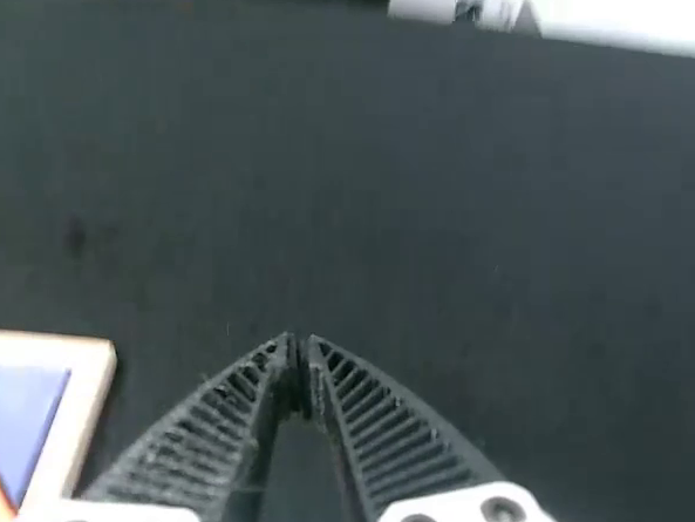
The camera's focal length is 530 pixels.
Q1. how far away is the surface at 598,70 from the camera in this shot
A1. 13.4 in

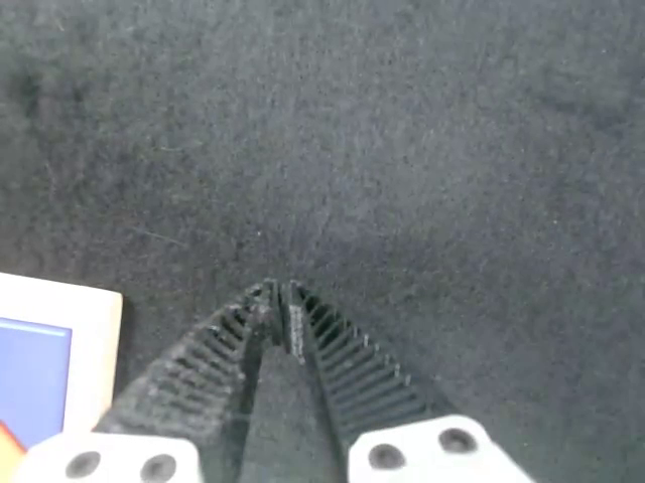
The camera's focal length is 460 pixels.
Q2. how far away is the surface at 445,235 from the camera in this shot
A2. 5.4 in

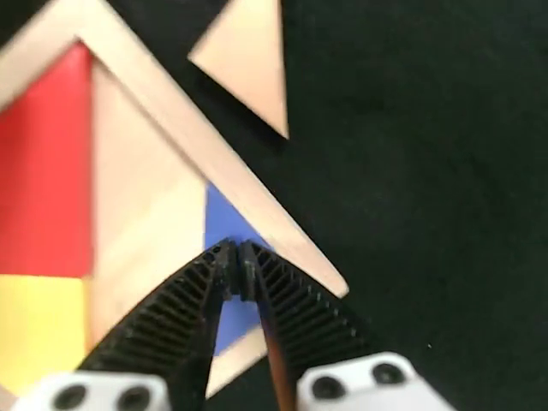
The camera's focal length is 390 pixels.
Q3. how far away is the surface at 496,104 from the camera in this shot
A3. 4.9 in

